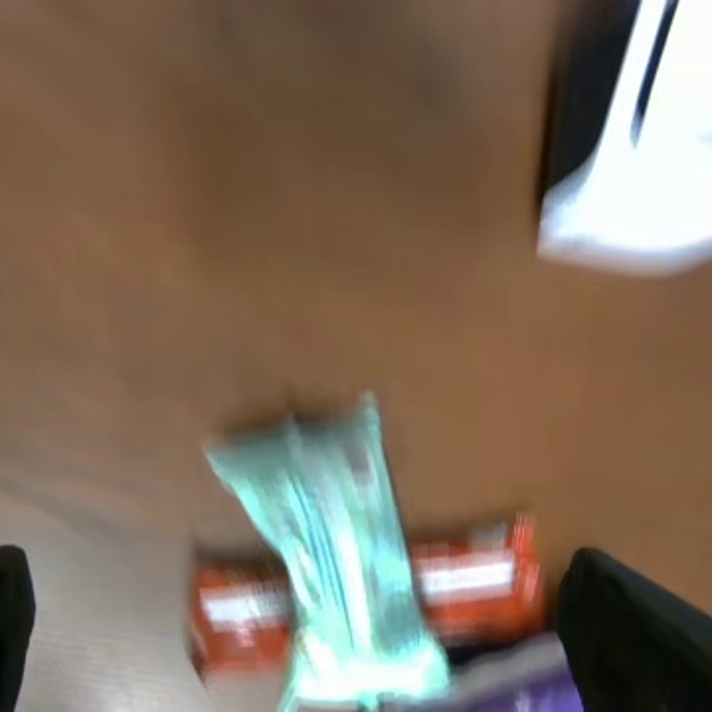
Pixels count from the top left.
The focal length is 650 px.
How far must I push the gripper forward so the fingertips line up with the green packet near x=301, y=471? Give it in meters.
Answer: 0.157 meters
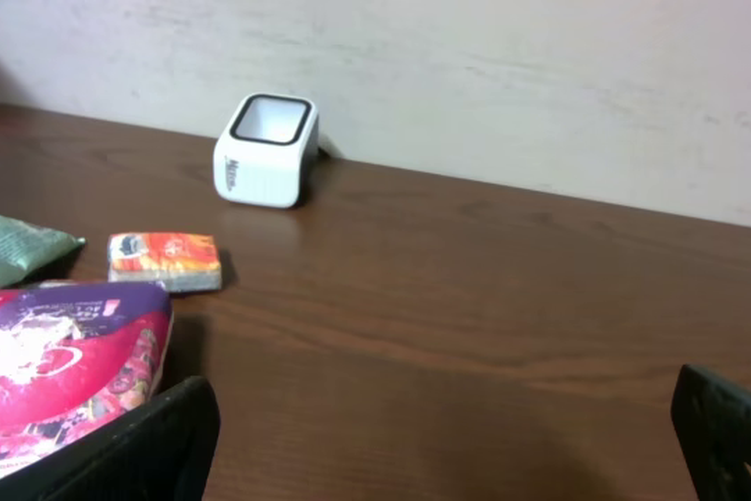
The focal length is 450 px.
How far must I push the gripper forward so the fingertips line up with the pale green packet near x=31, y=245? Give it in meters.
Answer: 0.220 meters
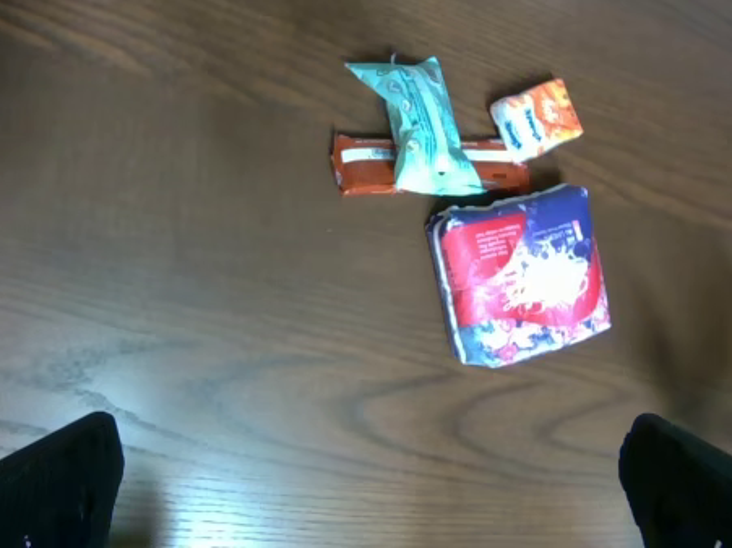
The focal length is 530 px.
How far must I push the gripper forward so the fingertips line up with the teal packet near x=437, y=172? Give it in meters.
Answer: 0.297 meters
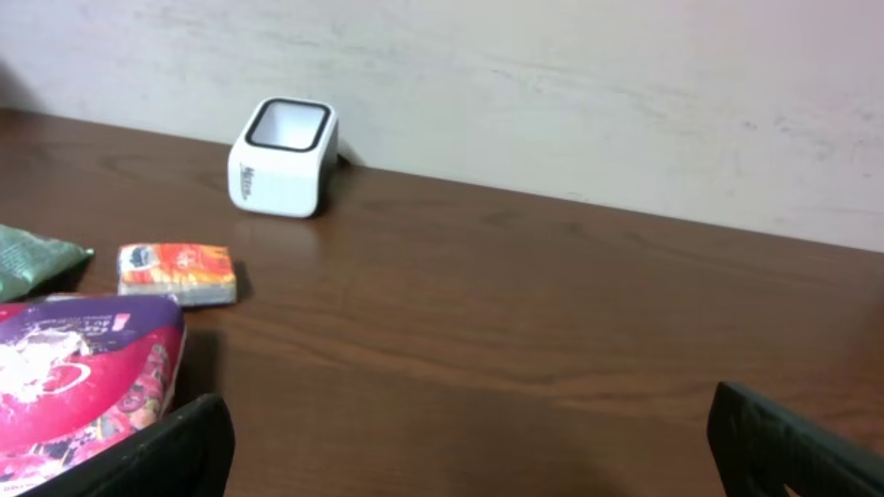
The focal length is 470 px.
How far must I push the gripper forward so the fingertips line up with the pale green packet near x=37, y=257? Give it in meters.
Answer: 0.220 meters
